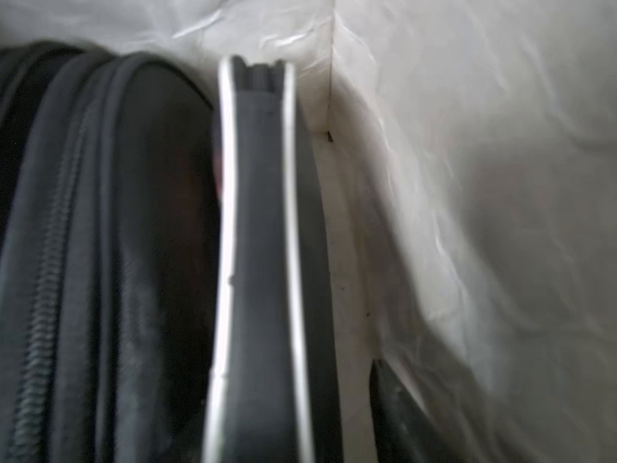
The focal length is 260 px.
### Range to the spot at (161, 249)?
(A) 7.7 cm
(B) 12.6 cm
A

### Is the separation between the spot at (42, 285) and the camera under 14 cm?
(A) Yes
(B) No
A

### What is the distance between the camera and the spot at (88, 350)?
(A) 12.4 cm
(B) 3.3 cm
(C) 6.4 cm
C

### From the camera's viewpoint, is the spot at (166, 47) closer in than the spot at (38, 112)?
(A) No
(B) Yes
A

